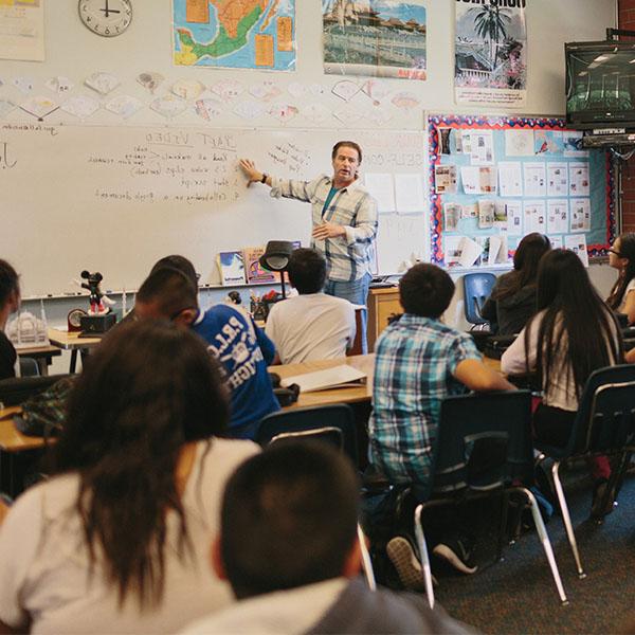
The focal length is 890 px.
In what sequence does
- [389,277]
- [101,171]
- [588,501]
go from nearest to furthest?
[588,501], [101,171], [389,277]

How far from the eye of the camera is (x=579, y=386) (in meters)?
3.47

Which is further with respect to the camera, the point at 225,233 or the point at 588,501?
the point at 225,233

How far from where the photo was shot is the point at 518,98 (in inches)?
288

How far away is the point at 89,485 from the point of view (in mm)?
1452

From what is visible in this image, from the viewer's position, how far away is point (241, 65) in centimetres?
614

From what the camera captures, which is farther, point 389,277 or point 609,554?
point 389,277

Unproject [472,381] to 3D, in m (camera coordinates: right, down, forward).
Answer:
(0.52, 0.21, 2.99)

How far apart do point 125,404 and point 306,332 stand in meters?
2.63

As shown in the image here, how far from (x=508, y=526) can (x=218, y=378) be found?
94.3 inches

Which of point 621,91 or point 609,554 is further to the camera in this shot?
point 621,91

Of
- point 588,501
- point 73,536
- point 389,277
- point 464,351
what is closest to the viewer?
point 73,536

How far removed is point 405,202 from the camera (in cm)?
684

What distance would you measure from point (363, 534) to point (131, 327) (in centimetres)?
149

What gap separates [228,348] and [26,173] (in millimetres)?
3221

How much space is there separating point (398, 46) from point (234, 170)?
168 centimetres

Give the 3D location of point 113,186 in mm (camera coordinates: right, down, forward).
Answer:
(-1327, -851, 5824)

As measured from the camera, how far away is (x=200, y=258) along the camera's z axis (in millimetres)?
6129

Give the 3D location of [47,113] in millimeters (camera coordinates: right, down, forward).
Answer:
(-1686, -1270, 5574)

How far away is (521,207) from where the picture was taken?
291 inches

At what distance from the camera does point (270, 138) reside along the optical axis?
20.5 ft

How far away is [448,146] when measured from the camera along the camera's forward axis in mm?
6984

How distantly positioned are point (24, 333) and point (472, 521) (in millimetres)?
2640
